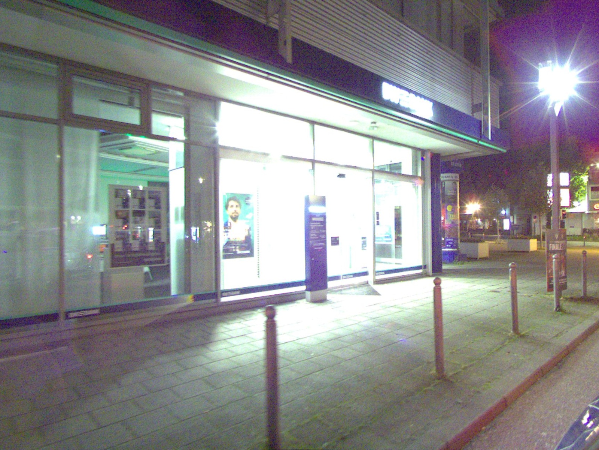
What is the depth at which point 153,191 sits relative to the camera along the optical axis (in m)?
5.91

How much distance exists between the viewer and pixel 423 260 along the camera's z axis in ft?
34.1

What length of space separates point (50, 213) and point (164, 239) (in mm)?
1697

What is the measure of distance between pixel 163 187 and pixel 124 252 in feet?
3.79

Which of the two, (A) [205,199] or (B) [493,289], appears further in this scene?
(B) [493,289]

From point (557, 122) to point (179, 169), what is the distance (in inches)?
294

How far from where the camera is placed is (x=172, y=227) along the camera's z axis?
7118 millimetres

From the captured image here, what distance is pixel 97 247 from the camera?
5.51m

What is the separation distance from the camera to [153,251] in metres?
5.86

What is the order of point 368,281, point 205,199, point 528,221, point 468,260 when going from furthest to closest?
point 528,221
point 468,260
point 368,281
point 205,199

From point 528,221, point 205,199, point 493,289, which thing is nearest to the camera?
point 205,199

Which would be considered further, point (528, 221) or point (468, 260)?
point (528, 221)

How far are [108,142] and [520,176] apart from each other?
4959 centimetres

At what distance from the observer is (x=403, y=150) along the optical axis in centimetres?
1080

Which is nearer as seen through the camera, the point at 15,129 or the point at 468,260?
the point at 15,129

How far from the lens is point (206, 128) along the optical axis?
6153 millimetres

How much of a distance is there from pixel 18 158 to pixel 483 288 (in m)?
8.70

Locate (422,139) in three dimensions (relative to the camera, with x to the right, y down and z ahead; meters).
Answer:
(3.15, -2.11, 9.47)

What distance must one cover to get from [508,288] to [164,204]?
7.26m

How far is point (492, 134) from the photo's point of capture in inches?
378

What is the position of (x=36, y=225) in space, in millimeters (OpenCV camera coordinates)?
(-3370, 12, 4787)

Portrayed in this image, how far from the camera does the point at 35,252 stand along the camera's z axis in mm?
5037

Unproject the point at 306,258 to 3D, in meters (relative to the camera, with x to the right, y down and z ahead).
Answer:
(0.13, 0.62, 7.03)
